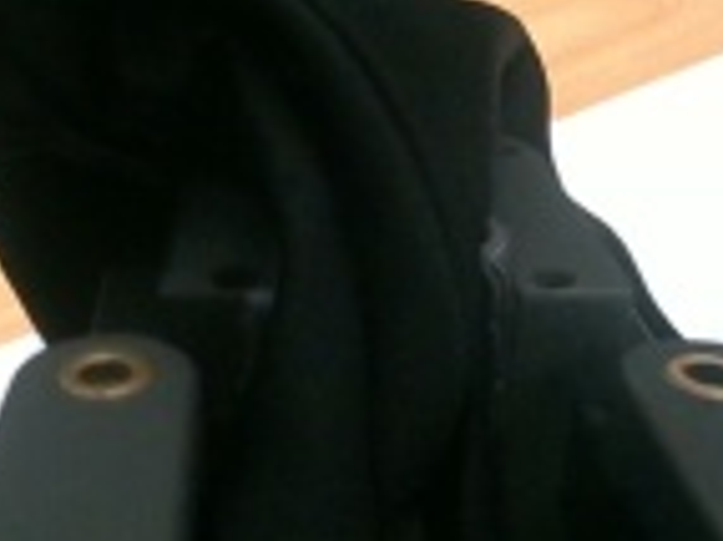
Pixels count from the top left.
depth of the garment seen at [214, 169]
(in millimeters) No need to be exact.

The distance from the camera to the garment seen at [214, 169] is 103 mm.

Depth check: which is nearer the camera, point [42, 189] or point [513, 386]?

Of point [42, 189] and point [513, 386], nearest the camera position is point [513, 386].

Out of point [715, 255] and point [326, 209], which is closer in?

Depth-wise, of point [715, 255] and point [326, 209], the nearer is point [326, 209].

